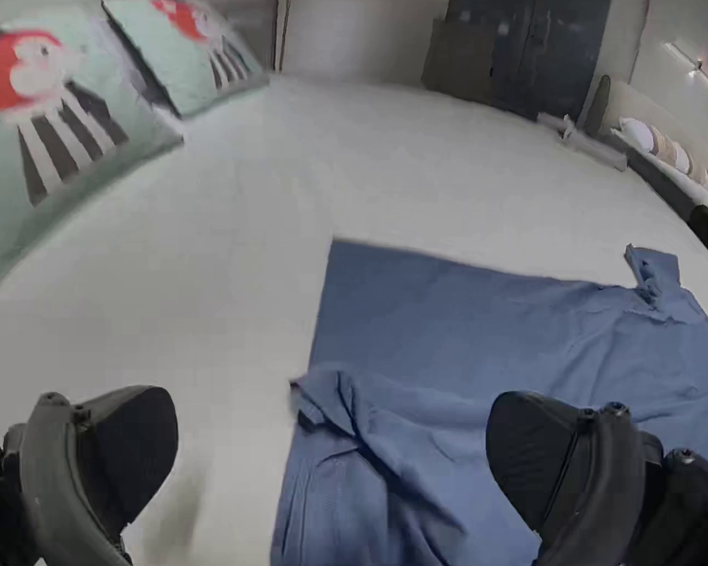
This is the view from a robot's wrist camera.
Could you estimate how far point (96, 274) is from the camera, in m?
0.246

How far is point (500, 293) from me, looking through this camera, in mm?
300

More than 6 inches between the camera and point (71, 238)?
yes

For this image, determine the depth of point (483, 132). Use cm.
71.1

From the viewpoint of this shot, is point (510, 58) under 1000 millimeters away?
no

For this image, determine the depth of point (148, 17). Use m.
0.430

